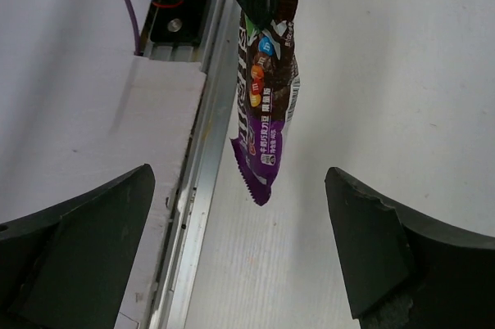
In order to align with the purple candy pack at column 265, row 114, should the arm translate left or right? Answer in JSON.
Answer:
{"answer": "right"}
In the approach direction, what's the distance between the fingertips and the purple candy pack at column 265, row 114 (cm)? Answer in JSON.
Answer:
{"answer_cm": 3.5}
